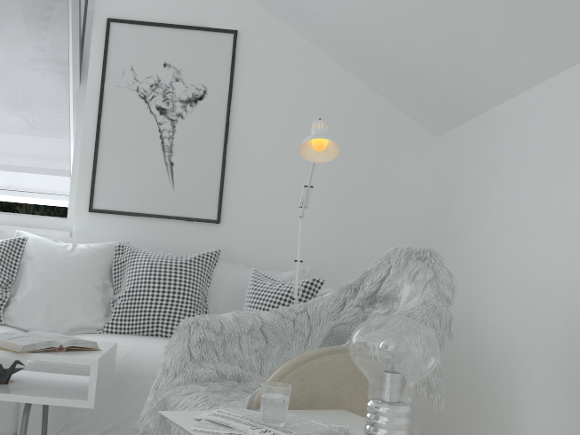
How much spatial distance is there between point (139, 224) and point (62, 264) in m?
0.63

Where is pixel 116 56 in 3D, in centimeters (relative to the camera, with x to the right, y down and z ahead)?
(-95, -89, 428)

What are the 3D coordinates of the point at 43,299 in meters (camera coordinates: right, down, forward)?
(-1.16, 0.39, 3.63)

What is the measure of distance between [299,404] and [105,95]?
2.72 metres

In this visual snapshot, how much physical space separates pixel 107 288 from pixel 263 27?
66.1 inches

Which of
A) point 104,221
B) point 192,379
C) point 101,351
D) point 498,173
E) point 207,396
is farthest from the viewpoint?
point 104,221

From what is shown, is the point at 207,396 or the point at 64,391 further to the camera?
the point at 64,391

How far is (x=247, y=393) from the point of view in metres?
2.29

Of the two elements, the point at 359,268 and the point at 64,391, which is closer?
the point at 64,391

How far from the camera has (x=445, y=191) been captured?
4148 millimetres

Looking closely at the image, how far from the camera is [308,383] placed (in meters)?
2.02

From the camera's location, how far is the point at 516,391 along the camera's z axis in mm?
2949

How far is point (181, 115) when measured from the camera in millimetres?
4298

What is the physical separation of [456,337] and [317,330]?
4.22ft

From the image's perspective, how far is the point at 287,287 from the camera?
11.4ft

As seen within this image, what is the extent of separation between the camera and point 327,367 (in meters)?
2.04

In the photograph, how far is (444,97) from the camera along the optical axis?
12.4 feet

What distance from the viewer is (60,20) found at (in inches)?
168

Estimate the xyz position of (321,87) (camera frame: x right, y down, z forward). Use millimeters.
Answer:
(169, -717, 4379)

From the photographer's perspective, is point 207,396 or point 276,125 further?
point 276,125

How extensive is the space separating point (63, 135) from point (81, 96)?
0.30 meters

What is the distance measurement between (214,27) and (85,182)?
111cm

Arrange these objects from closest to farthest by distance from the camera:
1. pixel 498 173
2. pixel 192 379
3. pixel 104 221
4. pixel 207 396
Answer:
pixel 207 396 < pixel 192 379 < pixel 498 173 < pixel 104 221
